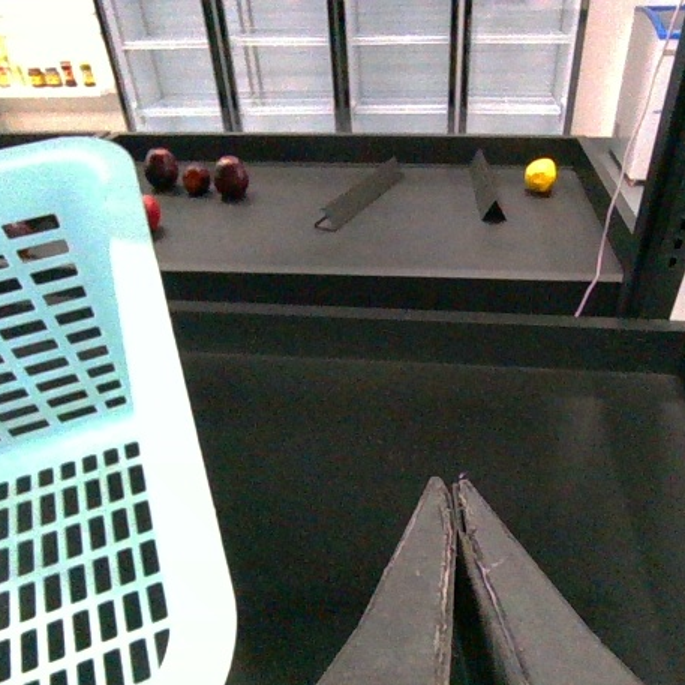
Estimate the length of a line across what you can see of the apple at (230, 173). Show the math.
Physical size ≈ 9.0 cm
Edge pixels: (230, 156), (230, 200)
Size in the image = 200 - 156 = 44 px
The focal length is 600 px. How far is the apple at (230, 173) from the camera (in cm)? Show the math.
Depth = focal length · physical size / size in the image = 600 · 9.0 / 44 = 122.7 cm
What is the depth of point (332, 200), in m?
1.273
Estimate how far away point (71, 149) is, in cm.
28.6
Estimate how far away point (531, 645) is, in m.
0.064
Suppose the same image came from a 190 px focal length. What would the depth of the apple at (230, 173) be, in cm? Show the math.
Depth = focal length · physical size / size in the image = 190 · 9.0 / 44 = 38.9 cm
